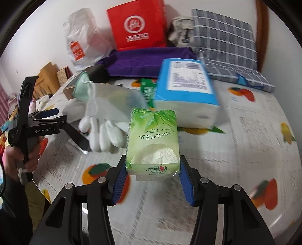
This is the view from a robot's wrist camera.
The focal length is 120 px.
distance camera to the bigger blue tissue pack at pixel column 186, row 84 (mm): 159
closest to lens, the fruit-printed tablecloth at pixel column 236, row 169 or pixel column 104, row 155: fruit-printed tablecloth at pixel column 236, row 169
pixel column 185, row 71 distance to camera (mm): 185
estimated 3D distance, the bigger blue tissue pack at pixel column 186, row 84 to pixel column 104, row 155 (mm): 166
pixel column 245, row 124 depth (mm): 169
pixel column 173, row 114 depth (mm): 130
